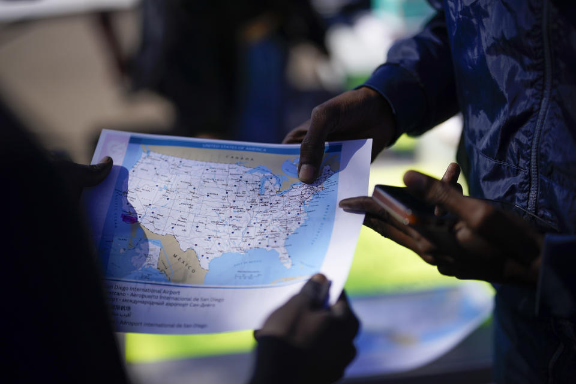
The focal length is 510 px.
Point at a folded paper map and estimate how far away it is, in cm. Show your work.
Pixel: (217, 228)
Edges: (95, 245), (359, 214)
Apparent span = √((359 - 95)² + (245 - 214)²) = 266 px
Physical span ≈ 27.9 cm
Distance = focal length × physical span / apparent span = 510 × 27.9 / 266 = 53.5 cm
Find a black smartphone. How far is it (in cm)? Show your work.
Pixel: (409, 207)
Edges: (374, 191), (449, 226)
Apparent span = √((449 - 374)² + (226 - 191)²) = 83 px
Physical span ≈ 7.7 cm
Distance = focal length × physical span / apparent span = 510 × 7.7 / 83 = 47.3 cm
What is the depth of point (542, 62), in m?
0.456
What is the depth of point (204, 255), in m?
0.519
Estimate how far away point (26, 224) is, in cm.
30.7
